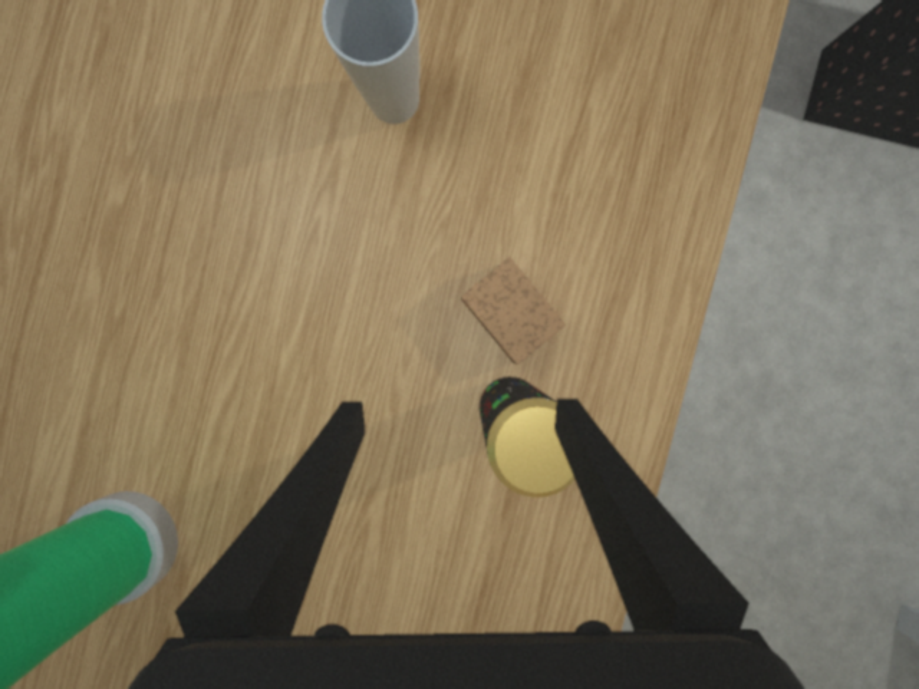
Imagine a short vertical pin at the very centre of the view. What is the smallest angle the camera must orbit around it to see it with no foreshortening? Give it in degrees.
89
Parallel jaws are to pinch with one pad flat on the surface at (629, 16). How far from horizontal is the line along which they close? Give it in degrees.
90
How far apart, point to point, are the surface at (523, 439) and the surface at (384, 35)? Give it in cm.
31.5
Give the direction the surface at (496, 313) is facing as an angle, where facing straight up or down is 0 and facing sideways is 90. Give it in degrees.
0
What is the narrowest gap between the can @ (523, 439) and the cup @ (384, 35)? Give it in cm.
22.7
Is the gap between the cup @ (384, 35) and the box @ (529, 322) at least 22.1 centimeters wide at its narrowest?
no
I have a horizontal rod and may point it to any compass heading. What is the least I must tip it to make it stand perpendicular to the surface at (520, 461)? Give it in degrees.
90
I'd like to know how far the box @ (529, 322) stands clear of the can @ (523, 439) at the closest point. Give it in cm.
1.1
